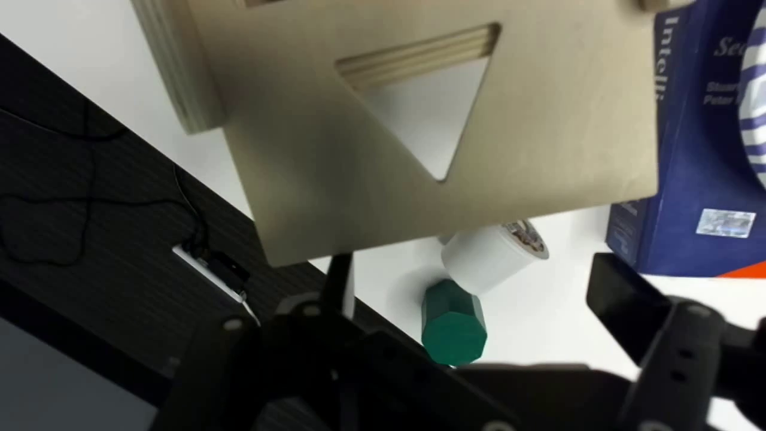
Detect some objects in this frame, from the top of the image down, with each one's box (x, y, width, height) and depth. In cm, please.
blue book: [606, 0, 160, 278], 22.6 cm
white cylindrical container: [441, 220, 108, 75], 24.7 cm
white power strip: [172, 245, 88, 81], 121.3 cm
green octagonal object: [421, 280, 66, 86], 26.4 cm

